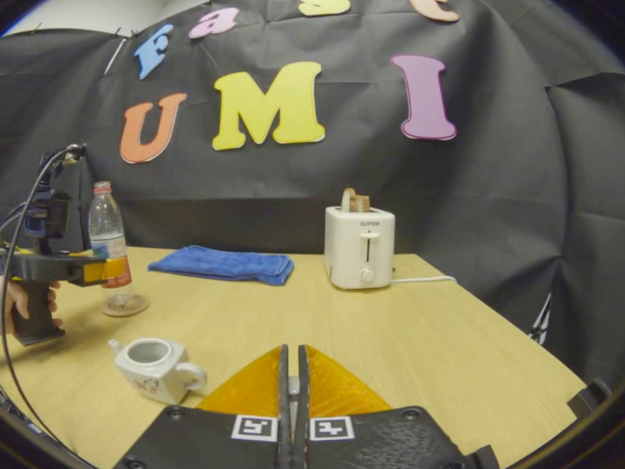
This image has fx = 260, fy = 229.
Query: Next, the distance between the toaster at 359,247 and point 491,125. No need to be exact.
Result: Roughly 55 centimetres in a straight line.
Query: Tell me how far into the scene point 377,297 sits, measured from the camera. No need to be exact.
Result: Close to 46 centimetres.
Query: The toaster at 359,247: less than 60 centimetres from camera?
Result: yes
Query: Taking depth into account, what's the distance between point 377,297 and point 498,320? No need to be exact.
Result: About 23 centimetres.
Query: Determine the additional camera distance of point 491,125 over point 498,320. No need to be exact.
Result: My estimate is 21 centimetres.
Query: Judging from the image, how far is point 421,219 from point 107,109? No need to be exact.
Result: It comes to 138 centimetres.
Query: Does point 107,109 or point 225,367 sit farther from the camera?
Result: The more distant is point 107,109.
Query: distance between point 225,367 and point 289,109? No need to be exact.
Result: 73 centimetres
